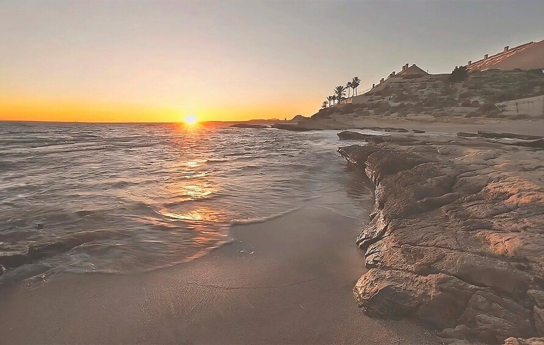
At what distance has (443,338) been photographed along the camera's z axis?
2318 mm

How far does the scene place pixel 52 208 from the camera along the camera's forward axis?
6164mm

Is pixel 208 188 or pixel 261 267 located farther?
pixel 208 188

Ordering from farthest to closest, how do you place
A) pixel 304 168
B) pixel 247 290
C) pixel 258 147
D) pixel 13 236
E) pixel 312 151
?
pixel 258 147 > pixel 312 151 > pixel 304 168 > pixel 13 236 > pixel 247 290

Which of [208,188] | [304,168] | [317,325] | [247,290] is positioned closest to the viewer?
[317,325]

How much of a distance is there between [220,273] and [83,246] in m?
2.52

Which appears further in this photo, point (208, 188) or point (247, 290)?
point (208, 188)

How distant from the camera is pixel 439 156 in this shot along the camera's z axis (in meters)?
6.71

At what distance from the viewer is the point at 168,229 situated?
5.20 meters

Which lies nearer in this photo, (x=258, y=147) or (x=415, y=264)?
(x=415, y=264)

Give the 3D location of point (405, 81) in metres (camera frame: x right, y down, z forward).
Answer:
(28.58, -19.49, 56.50)

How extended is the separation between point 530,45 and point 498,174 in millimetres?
85519

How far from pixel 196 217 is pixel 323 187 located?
171 inches

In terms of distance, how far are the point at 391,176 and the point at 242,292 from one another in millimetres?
4634

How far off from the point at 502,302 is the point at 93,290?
4301 mm

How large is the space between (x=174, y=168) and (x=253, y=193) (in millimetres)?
6076

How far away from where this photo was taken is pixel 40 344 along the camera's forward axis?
247 centimetres

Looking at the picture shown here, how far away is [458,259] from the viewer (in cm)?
272

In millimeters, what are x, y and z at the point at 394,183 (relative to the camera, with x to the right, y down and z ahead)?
(2652, 238, 5715)

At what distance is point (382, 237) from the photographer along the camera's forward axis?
4086mm

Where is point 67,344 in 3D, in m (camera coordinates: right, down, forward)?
(-1.92, 1.62, 2.48)

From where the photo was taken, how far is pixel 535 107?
27141 mm

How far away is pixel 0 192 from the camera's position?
776cm
